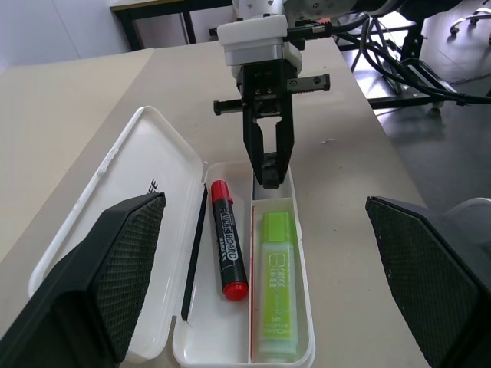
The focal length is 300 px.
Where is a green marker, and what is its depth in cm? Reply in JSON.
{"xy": [278, 333], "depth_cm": 17.7}
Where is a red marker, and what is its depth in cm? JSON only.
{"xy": [234, 285], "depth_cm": 20.2}
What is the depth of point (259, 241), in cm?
23.5
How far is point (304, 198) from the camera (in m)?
0.28
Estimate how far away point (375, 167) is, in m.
0.30
